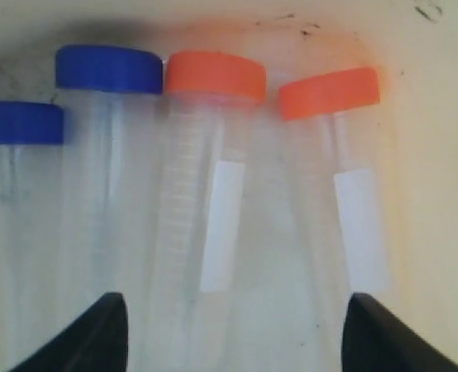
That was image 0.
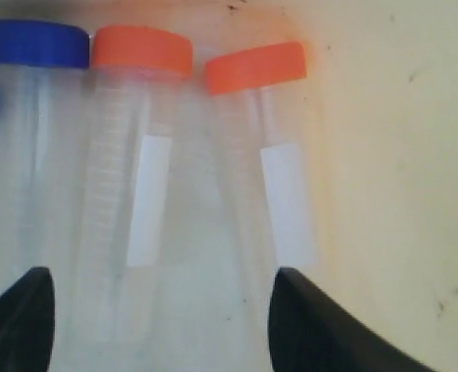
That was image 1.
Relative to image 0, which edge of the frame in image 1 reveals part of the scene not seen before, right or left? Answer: Right
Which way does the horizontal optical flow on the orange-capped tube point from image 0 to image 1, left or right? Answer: Left
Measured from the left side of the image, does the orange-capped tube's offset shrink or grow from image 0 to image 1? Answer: Shrink
